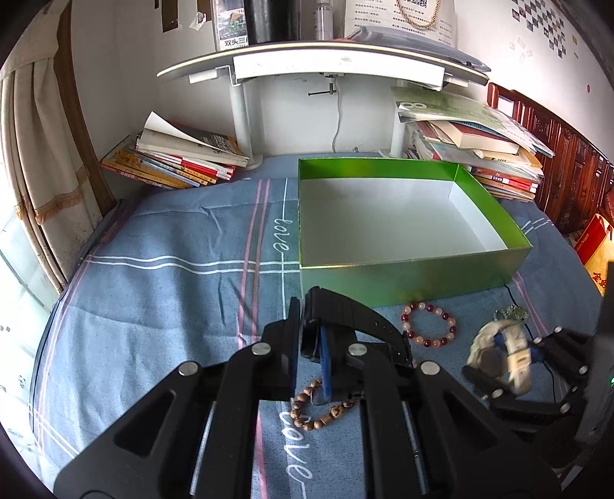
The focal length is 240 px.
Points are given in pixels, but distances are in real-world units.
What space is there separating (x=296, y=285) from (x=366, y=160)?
20.6 cm

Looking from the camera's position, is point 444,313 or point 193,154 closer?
point 444,313

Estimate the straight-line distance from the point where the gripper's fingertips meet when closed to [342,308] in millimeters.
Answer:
32

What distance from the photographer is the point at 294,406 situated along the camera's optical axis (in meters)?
0.16

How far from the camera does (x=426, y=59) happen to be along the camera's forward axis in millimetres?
187

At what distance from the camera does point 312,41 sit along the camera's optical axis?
0.607 feet

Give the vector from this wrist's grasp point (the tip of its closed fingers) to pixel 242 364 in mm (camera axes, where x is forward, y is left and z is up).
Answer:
(-65, 20, -3)

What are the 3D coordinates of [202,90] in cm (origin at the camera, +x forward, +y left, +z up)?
(41.1, 23.8, 34.9)

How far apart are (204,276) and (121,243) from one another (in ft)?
0.69

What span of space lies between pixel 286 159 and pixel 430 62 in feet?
1.24

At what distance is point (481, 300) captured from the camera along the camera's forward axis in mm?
221

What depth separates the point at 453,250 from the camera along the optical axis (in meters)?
0.28

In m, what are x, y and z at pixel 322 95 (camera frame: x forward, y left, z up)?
(0.459, -0.035, 0.338)

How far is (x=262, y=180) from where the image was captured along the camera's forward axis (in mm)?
402

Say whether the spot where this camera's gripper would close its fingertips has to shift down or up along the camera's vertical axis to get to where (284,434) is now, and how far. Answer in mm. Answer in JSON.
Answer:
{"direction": "down", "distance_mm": 120}

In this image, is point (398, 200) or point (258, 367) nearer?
point (258, 367)

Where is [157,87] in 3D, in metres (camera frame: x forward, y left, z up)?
(0.379, 0.352, 0.370)

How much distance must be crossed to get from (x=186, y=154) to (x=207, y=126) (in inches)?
6.81

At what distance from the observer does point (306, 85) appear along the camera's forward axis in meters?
0.44

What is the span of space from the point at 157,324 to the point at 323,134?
519mm

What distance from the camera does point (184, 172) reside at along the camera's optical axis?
15.51 inches

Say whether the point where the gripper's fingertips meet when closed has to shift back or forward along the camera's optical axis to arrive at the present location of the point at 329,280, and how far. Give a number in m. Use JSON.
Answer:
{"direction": "forward", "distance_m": 0.061}

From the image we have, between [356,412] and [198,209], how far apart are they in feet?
1.22

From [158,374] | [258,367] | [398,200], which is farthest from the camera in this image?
[398,200]

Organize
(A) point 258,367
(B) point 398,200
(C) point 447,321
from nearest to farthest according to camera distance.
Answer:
(A) point 258,367
(C) point 447,321
(B) point 398,200

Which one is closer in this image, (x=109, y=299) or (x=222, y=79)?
(x=109, y=299)

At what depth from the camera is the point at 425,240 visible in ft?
0.97
